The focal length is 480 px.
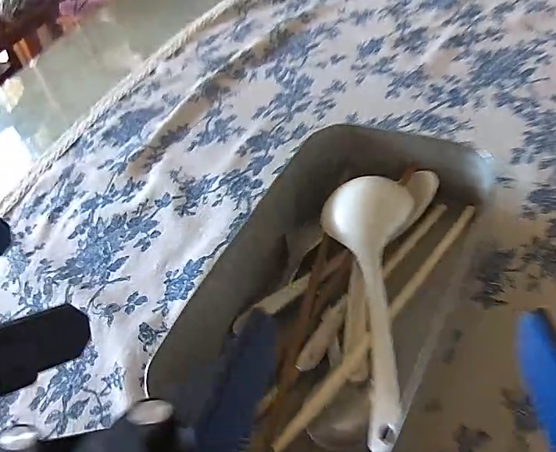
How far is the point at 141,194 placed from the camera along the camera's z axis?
16.01 inches

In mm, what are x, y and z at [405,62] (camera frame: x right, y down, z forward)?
(119, -159, 435)

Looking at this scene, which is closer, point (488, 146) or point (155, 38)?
point (488, 146)

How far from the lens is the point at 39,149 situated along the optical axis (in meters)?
0.530

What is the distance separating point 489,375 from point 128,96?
48.9 cm

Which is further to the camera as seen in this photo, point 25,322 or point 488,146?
point 488,146

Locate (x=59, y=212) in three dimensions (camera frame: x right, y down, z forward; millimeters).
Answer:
(-212, -10, 428)

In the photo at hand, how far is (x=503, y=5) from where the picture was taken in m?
0.478

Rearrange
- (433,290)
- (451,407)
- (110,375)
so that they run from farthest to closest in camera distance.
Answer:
1. (110,375)
2. (433,290)
3. (451,407)

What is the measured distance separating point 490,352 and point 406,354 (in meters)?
0.045

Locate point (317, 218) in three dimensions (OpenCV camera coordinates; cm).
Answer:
(2.6, -0.5, 31.6)

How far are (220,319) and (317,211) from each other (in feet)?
0.339

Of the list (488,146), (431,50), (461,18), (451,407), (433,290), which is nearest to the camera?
(451,407)

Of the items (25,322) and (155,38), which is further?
(155,38)

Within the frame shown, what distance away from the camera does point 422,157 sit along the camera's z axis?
0.289 m

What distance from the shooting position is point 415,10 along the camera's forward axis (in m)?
0.510

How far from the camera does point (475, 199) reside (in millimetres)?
283

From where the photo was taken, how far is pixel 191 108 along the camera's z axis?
0.473m

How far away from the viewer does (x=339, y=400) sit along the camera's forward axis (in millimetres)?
230

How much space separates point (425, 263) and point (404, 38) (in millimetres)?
297

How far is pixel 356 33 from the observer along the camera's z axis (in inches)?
19.68

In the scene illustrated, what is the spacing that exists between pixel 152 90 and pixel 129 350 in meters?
0.336
